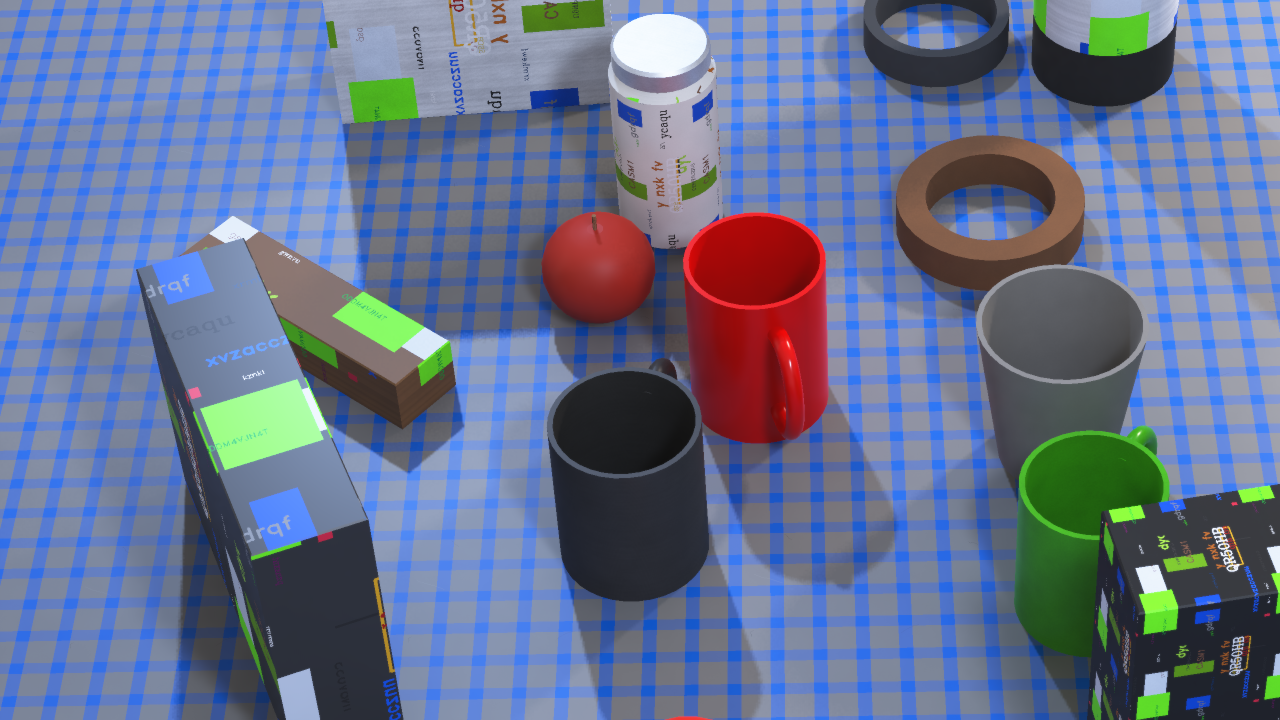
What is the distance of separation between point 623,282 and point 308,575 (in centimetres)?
34.4

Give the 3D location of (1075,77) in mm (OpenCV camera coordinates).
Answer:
(267, -173, 1910)

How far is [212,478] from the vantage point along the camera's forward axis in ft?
5.090

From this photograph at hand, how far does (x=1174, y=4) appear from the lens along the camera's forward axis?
6.208 feet

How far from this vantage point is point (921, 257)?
1.818m

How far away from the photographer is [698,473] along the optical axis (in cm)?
162.3

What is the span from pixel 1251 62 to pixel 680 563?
54.9 centimetres

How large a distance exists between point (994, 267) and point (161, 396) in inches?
19.05

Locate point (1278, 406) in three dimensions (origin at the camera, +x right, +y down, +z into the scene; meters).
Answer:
(0.354, 0.026, 1.730)

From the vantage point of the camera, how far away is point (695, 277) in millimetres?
1715

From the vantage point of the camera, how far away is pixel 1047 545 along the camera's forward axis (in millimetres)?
1565

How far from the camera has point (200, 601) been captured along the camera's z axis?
5.488 ft

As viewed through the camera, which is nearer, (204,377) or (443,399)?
(204,377)

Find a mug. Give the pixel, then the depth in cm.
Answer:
[1075, 503], 163.4 cm

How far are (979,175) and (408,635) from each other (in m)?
0.470

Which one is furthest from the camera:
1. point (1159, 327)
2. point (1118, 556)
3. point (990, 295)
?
point (1159, 327)

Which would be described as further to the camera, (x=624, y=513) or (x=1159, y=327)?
(x=1159, y=327)

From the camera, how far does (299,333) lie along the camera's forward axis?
5.810 feet
